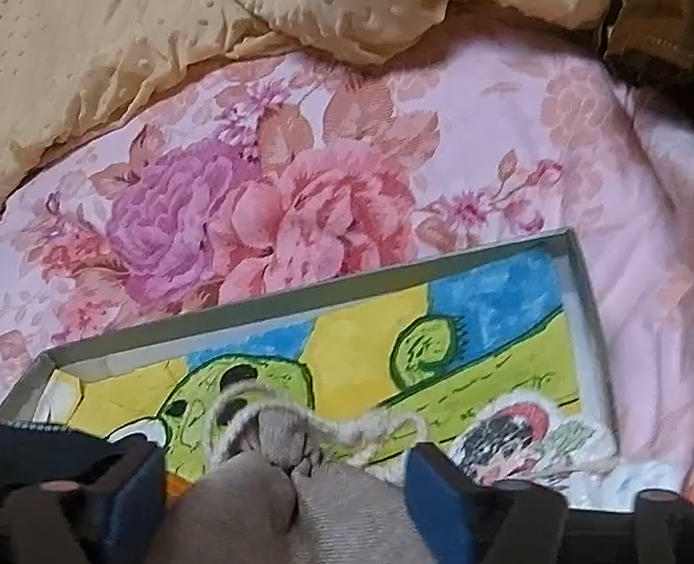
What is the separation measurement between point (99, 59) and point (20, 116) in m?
0.107

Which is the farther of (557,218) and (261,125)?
(261,125)

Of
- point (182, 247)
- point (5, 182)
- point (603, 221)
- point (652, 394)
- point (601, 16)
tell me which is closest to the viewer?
point (652, 394)

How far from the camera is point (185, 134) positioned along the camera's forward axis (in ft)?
1.590

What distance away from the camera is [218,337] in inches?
15.05

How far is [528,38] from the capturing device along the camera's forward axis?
421mm

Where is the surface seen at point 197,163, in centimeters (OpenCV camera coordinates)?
(-10.7, -8.6, 46.7)

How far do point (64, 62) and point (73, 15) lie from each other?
0.202 ft

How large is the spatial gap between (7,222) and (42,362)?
20.9 cm

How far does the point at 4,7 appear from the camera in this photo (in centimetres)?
59.6

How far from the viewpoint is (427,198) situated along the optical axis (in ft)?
1.291

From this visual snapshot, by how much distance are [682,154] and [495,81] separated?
16.6 centimetres

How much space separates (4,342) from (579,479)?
443mm

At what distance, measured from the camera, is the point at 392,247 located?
1.299ft

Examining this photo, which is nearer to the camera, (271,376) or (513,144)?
(271,376)

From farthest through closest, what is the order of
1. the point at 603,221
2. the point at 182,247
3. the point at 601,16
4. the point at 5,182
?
1. the point at 5,182
2. the point at 182,247
3. the point at 601,16
4. the point at 603,221

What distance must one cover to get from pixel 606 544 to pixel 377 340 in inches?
9.82

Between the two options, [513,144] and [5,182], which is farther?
[5,182]

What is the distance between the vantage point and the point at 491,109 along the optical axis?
408 millimetres

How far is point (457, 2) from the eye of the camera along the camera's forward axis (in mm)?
443

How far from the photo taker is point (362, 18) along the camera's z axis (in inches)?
15.62

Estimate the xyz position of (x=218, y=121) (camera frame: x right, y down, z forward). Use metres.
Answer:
(-0.094, -0.119, 0.476)

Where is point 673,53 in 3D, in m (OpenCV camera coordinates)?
(0.154, -0.106, 0.272)
